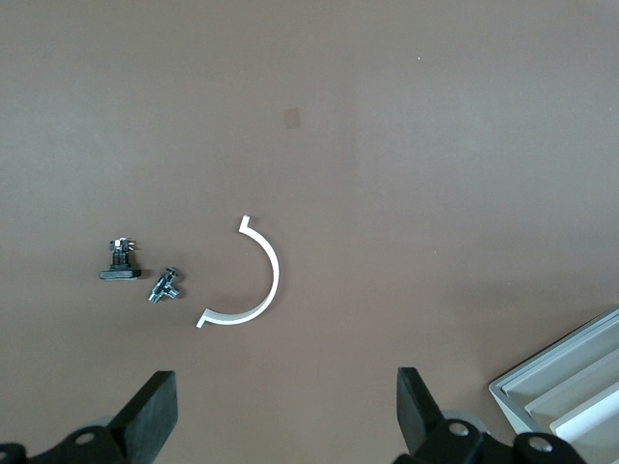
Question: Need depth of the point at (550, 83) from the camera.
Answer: 590 millimeters

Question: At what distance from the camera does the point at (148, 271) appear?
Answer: 603 millimeters

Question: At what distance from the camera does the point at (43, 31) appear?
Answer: 545 millimeters

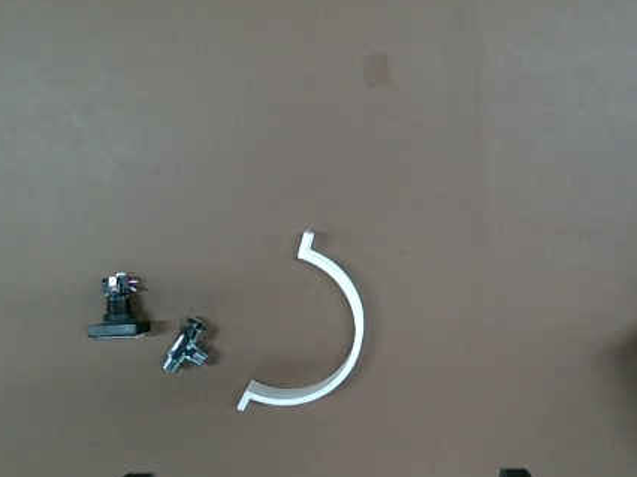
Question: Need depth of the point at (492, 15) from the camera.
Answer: 535 millimeters

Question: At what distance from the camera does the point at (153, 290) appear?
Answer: 608 millimeters

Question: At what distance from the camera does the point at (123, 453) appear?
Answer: 635 millimeters

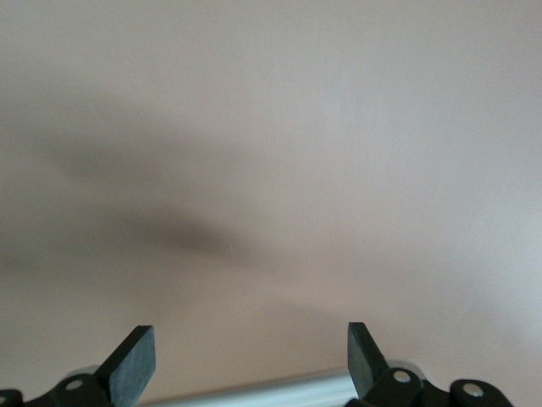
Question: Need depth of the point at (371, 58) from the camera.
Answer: 239 millimeters

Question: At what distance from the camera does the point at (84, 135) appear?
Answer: 232 millimeters

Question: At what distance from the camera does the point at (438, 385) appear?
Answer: 337 millimeters

